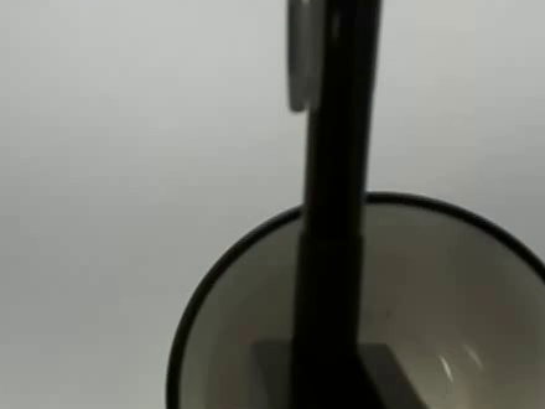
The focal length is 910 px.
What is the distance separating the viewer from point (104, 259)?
29.6 centimetres

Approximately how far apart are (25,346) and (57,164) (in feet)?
0.207

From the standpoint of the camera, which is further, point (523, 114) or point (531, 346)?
point (523, 114)

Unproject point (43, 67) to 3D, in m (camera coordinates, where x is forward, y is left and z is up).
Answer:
(0.316, 0.080, 0.048)

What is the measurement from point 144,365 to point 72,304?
0.102ft

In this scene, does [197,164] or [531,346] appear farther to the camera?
[197,164]

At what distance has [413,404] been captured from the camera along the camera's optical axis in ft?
0.471

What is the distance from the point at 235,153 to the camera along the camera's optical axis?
0.309m

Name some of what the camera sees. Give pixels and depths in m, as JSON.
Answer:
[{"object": "pen", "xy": [340, 134], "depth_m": 0.149}]

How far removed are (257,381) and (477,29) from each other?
206 mm

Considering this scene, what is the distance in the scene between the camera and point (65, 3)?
0.323 metres

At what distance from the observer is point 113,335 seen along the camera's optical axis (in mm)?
288

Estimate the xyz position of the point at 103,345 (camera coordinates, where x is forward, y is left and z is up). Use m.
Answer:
(0.287, 0.055, -0.045)

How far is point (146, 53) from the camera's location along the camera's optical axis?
0.319 metres

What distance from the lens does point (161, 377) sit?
284 millimetres

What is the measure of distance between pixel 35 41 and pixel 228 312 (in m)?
0.151

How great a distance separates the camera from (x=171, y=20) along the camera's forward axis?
323mm
